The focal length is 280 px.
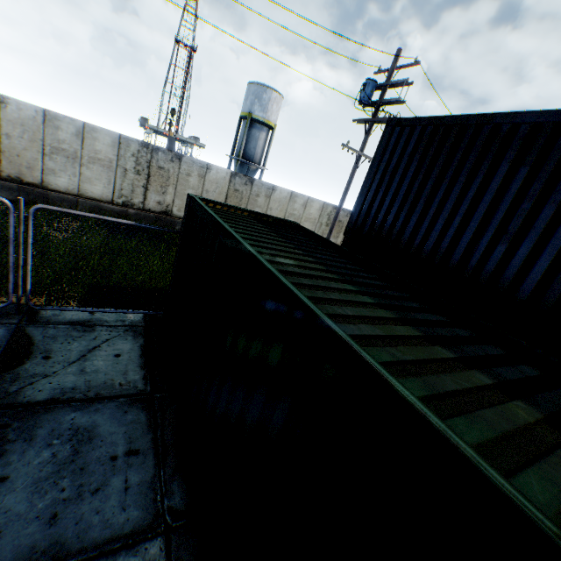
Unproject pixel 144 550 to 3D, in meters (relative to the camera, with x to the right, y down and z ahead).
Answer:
(-1.36, 2.71, 2.81)

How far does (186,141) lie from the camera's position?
68125 mm

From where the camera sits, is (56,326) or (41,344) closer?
(41,344)

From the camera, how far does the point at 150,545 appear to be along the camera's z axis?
112 inches

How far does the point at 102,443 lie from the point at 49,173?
12.0m

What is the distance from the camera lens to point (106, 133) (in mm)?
11367

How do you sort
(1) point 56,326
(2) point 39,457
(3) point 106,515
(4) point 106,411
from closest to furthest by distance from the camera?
1. (3) point 106,515
2. (2) point 39,457
3. (4) point 106,411
4. (1) point 56,326

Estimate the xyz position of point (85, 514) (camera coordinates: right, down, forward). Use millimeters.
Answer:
(-2036, 2438, 2928)

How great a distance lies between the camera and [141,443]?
3791 mm

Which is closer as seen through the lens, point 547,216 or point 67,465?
point 67,465

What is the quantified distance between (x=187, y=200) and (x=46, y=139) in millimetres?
9503

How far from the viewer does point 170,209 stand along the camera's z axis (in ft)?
44.7

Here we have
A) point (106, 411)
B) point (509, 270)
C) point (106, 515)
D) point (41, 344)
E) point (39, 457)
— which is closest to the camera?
point (106, 515)

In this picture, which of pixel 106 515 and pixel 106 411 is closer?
pixel 106 515

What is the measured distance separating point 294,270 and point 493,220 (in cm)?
392

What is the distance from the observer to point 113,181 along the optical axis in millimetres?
12148

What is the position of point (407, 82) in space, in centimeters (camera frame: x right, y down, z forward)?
(472, -737, 1045)

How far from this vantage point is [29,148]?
1057 centimetres

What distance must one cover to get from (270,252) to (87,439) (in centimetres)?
338

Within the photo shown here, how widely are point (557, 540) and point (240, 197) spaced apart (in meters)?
15.3

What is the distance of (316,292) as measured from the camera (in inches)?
104

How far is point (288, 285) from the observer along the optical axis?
2242 mm

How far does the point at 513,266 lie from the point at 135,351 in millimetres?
6731
